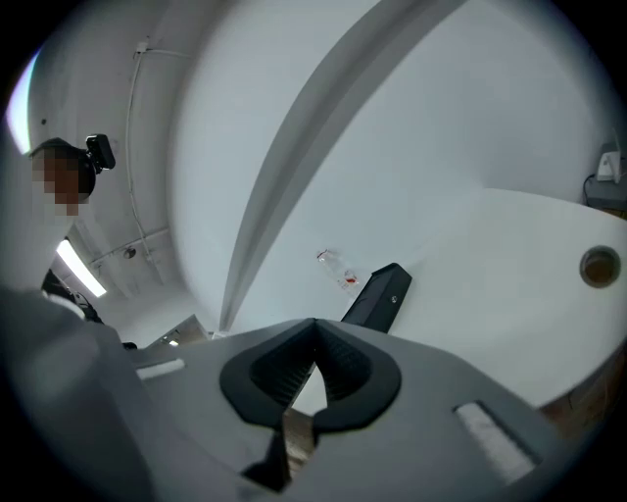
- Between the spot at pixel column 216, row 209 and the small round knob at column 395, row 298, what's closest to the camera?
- The small round knob at column 395, row 298
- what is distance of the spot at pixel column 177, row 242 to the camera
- About 177.1 cm
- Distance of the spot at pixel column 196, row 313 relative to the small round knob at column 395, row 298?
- About 403.8 cm
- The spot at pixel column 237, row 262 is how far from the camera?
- About 102.8 cm
